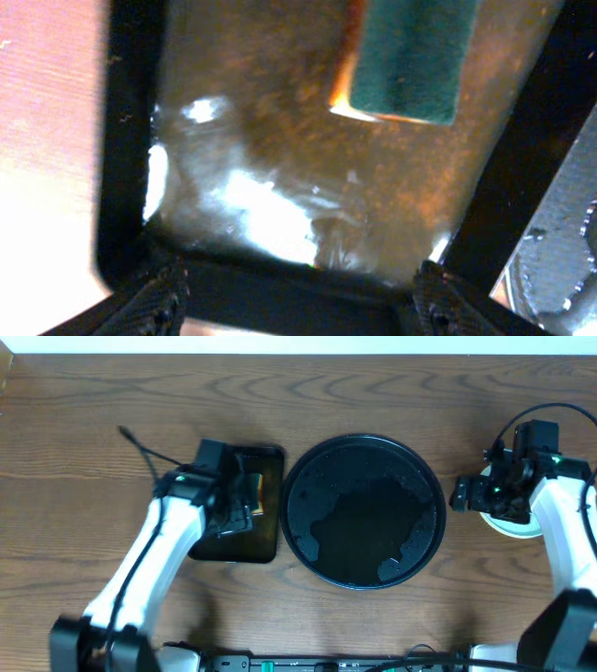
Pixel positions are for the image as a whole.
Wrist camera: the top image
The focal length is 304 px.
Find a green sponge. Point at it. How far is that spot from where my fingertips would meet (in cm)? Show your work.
Where the fingertips would meet: at (297, 276), depth ≈ 9.5 cm
Green sponge: at (411, 59), depth ≈ 12.0 cm
Ahead = object depth - fingertip depth = 12.0 - 9.5 = 2.5 cm
Right of the fingertips ≈ 4.5 cm
Down from the fingertips ≈ -7.7 cm
Distance = √(ahead² + right² + down²) = √(2.5² + 4.5² + (-7.7)²) = 9.3 cm
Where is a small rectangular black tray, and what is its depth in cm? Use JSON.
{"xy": [132, 140], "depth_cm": 14.1}
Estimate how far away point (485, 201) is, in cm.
15.6
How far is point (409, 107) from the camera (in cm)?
12.6
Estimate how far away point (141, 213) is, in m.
0.164
